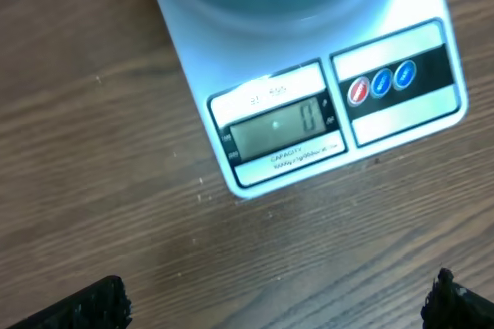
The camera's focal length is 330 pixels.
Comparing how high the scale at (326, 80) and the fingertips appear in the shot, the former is higher.
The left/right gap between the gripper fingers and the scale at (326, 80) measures 1 in to the right.
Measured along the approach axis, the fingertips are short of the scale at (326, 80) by 5 in.
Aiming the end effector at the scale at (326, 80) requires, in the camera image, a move up.
